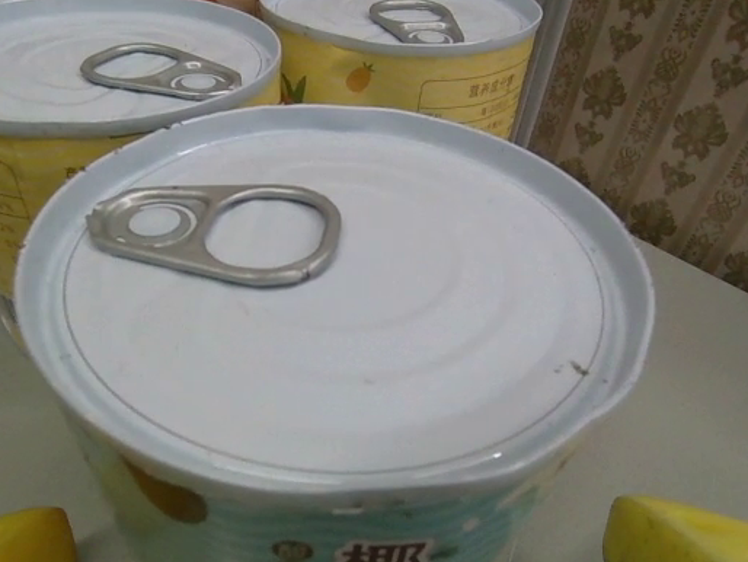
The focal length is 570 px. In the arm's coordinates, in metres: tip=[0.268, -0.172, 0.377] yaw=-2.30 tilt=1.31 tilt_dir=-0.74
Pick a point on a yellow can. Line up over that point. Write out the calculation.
Yellow can: pixel (437, 44)
Spot straight below the gripper: (338, 530)
Offset right in the picture ≈ 0.020 m
Offset up in the picture ≈ 0.087 m
Picture right, in the arm's axes = (cos(yaw), sin(yaw)) = (cos(-2.30), sin(-2.30)) = (-0.666, -0.746)
Picture up, in the arm's axes = (-sin(yaw), cos(yaw)) = (0.746, -0.666)
Move = offset right * picture right + offset up * picture up = 0.020 * (-0.666, -0.746) + 0.087 * (0.746, -0.666) = (0.052, -0.073) m
New position = tip + move = (0.268, -0.172) + (0.052, -0.073) = (0.320, -0.245) m
Length of the move = sqrt(0.052^2 + (-0.073)^2) = 0.090 m
Lined up before the move (within 0.02 m)? 0.090 >= 0.02, so no
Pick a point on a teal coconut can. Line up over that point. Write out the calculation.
Teal coconut can: pixel (331, 335)
Spot straight below the gripper: (338, 530)
Offset right in the picture ≈ -0.004 m
Offset up in the picture ≈ -0.005 m (measured in the arm's xy plane; from this camera angle, the point appears above the landing spot)
Picture right, in the arm's axes = (cos(yaw), sin(yaw)) = (cos(-2.30), sin(-2.30)) = (-0.666, -0.746)
Picture up, in the arm's axes = (-sin(yaw), cos(yaw)) = (0.746, -0.666)
Move = offset right * picture right + offset up * picture up = -0.004 * (-0.666, -0.746) + (-0.005) * (0.746, -0.666) = (-0.001, 0.006) m
New position = tip + move = (0.268, -0.172) + (-0.001, 0.006) = (0.267, -0.166) m
Length of the move = sqrt((-0.001)^2 + 0.006^2) = 0.006 m
Lined up before the move (within 0.02 m)? 0.006 < 0.02, so yes
